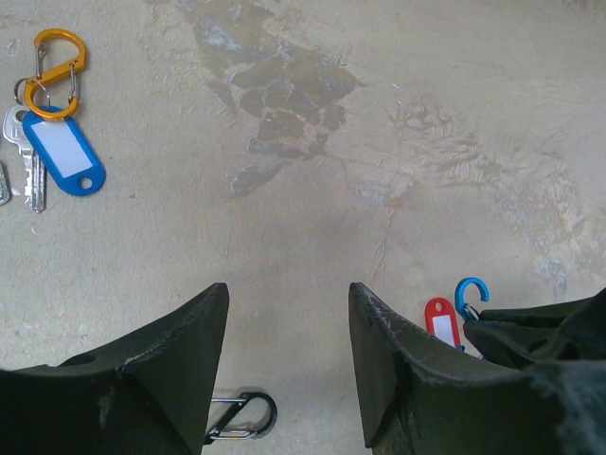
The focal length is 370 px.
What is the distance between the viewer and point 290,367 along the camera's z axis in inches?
7.97

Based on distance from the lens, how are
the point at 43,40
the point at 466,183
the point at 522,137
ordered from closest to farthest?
the point at 43,40 → the point at 466,183 → the point at 522,137

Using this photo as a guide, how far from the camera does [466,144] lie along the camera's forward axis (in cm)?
26.9

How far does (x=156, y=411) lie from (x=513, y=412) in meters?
0.067

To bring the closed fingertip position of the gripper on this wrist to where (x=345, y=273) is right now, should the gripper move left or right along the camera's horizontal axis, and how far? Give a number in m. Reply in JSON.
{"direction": "right", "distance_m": 0.031}

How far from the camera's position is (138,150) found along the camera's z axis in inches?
7.69

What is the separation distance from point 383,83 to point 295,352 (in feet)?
0.608

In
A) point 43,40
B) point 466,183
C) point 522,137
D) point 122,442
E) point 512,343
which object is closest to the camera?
point 122,442

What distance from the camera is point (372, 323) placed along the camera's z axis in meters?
0.099

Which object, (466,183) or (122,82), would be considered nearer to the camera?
(122,82)

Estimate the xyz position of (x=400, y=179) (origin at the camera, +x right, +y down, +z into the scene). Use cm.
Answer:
(6.1, -3.4, 24.5)

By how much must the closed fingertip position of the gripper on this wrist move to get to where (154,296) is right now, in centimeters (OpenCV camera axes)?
(-7.0, 0.8, 3.8)

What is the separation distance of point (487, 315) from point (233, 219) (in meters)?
0.148

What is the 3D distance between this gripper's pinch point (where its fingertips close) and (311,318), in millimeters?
68

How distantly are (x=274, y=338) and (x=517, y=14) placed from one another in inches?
13.05

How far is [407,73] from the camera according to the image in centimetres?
26.2

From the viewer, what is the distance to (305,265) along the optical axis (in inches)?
8.45

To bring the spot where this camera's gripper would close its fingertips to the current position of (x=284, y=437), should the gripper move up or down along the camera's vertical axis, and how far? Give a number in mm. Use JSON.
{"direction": "down", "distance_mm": 86}

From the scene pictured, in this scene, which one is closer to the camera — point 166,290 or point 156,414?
point 156,414

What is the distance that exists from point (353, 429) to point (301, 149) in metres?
0.167

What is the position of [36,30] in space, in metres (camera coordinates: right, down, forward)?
(-0.141, -0.103, 0.189)

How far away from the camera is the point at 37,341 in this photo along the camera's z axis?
0.168m

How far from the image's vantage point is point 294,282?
211 millimetres

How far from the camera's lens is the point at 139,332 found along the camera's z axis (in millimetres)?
92

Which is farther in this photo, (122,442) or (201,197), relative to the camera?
(201,197)

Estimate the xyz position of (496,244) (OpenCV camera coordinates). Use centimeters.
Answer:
(13.6, 1.0, 26.3)

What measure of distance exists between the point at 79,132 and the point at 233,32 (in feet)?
0.353
